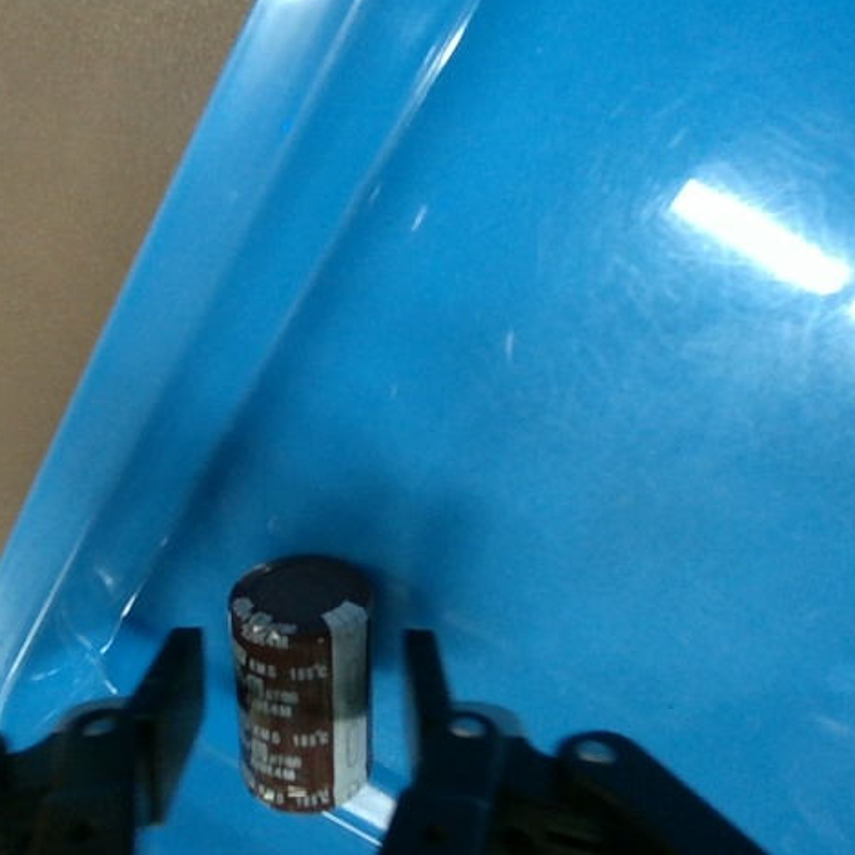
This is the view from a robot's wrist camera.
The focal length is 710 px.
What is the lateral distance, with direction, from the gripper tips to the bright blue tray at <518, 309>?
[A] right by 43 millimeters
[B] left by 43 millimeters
A
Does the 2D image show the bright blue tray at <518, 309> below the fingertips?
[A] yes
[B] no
B
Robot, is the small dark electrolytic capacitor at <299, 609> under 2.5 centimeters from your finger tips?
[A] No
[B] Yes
A
